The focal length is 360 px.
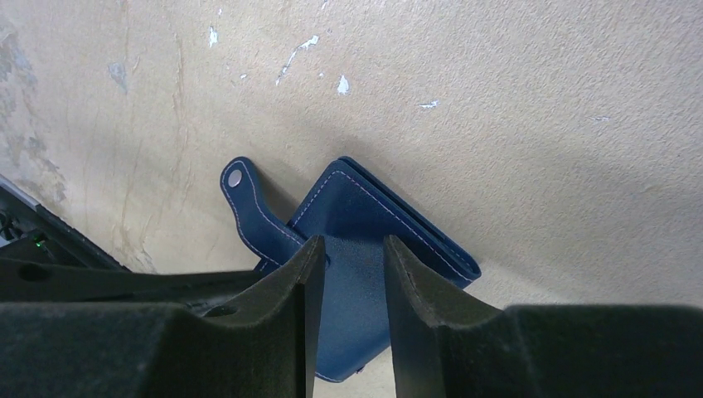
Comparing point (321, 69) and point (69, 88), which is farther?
point (69, 88)

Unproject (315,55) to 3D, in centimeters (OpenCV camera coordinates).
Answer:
(-1.8, -6.1, 14.7)

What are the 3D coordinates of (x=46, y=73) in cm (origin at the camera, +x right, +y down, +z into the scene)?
(-21.3, -9.0, 24.3)

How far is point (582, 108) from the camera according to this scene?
0.112m

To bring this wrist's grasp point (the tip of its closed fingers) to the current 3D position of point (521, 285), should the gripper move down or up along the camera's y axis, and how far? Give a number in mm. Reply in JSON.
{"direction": "down", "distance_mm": 18}

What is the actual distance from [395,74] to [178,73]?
0.121 metres

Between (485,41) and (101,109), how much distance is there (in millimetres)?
238

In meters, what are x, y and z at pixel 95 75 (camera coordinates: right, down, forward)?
(-0.162, -0.080, 0.220)

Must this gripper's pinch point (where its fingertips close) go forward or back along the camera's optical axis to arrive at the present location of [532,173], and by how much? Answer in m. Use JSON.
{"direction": "back", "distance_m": 0.022}

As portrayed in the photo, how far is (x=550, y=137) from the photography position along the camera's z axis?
120mm

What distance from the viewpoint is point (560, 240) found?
133 mm

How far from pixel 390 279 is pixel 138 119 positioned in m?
0.193

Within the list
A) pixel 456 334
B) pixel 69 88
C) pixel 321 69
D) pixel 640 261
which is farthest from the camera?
pixel 69 88

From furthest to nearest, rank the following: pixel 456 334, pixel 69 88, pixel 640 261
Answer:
pixel 69 88 → pixel 640 261 → pixel 456 334

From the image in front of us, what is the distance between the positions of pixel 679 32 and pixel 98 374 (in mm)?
140

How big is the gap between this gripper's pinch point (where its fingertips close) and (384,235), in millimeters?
13

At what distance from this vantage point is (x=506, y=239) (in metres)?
0.142

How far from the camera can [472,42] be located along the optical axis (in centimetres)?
11.9

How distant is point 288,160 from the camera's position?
6.95 inches

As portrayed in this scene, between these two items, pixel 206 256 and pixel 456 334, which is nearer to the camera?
pixel 456 334

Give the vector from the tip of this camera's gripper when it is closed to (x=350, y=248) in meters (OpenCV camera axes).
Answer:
(-0.002, 0.004, 0.009)

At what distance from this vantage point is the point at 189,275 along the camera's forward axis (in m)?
0.143

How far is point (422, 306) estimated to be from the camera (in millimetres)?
76

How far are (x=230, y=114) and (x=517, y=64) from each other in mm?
134

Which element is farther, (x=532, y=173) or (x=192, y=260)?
(x=192, y=260)

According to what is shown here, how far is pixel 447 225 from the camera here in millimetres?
152
